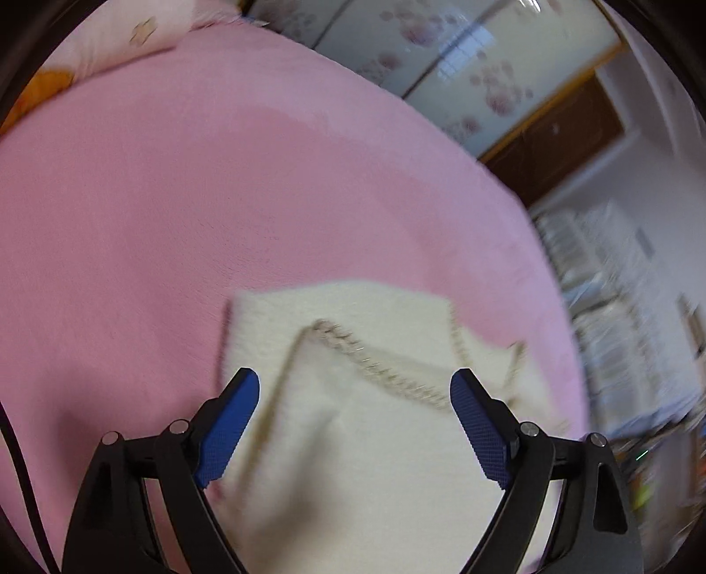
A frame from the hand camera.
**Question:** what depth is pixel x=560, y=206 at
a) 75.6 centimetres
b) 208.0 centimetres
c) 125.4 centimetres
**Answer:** b

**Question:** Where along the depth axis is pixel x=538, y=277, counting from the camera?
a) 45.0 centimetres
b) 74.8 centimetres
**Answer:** b

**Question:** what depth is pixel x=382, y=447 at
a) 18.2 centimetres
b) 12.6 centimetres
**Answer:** a

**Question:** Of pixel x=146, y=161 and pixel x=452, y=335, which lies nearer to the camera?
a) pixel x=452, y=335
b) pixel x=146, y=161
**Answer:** b

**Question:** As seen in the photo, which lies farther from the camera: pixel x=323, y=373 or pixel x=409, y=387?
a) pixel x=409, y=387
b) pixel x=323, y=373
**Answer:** a

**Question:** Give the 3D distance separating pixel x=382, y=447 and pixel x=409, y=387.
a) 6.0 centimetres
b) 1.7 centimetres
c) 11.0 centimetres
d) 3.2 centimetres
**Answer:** a

